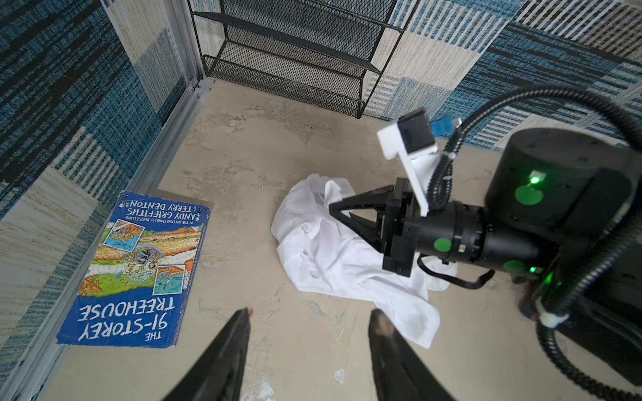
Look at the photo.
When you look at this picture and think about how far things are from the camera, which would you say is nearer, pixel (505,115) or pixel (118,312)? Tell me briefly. Pixel (118,312) sits closer.
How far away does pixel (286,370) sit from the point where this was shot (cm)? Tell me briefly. Its depth is about 33.0 cm.
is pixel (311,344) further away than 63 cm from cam no
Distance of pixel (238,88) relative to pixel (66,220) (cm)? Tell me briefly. Straight line: 40.9 cm.
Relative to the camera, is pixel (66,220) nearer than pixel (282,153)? yes
